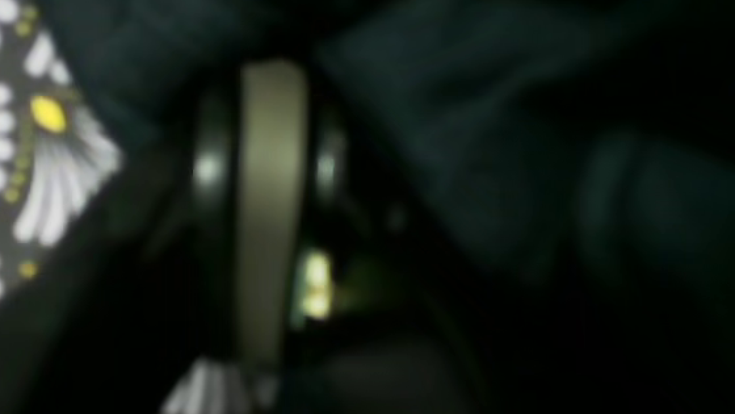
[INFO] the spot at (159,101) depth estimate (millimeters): 97
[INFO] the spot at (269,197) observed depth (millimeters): 93
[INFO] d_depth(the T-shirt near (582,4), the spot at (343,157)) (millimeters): 23
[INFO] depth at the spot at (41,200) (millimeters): 98
